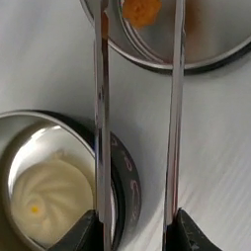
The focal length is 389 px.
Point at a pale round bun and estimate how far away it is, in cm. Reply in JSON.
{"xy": [52, 201], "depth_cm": 25.6}
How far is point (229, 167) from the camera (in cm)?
26.2
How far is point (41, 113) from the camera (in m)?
0.230
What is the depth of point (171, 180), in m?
0.271
